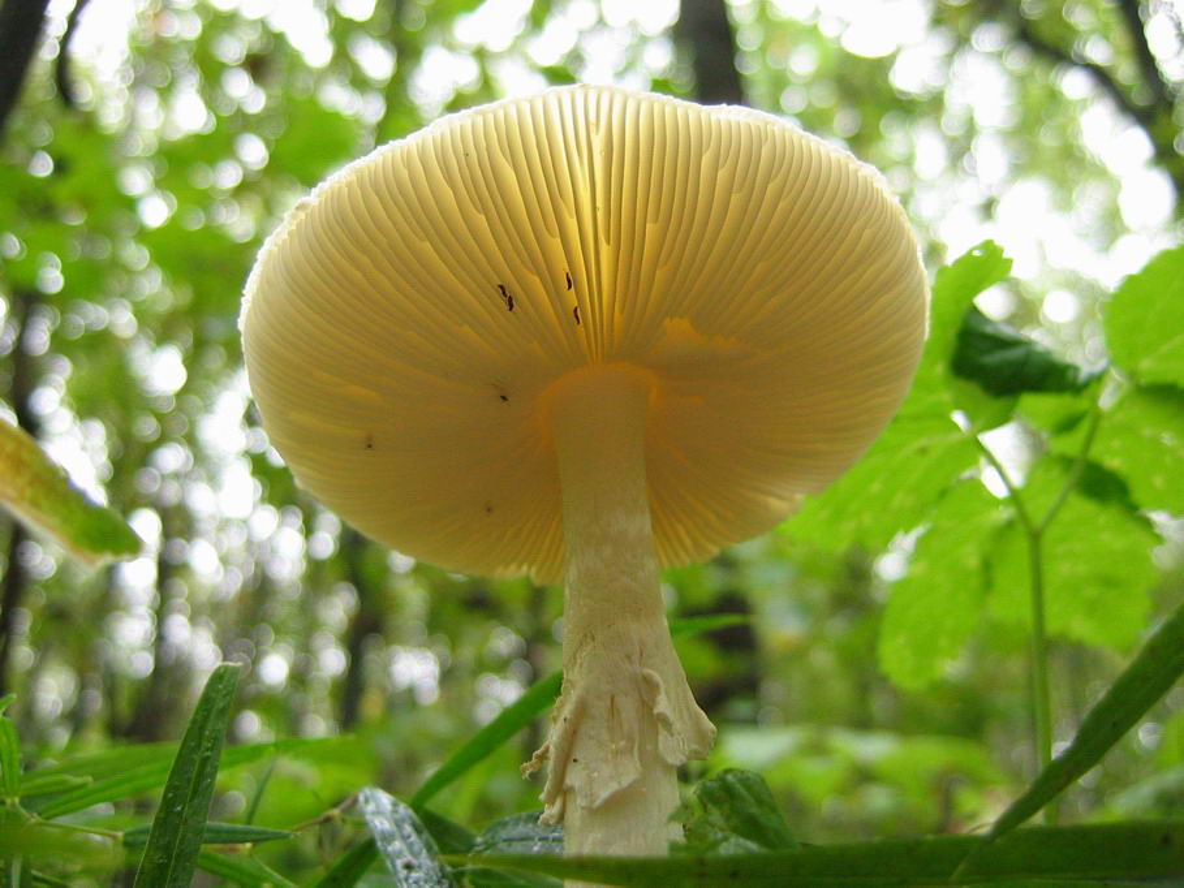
**How far does the camera sit from the green leaf at (912,431) (centimetres)?**
Approx. 19.3 cm

**Depth reading at the grass blade at (530,712) (centimetres)?**
Approx. 16.0 cm

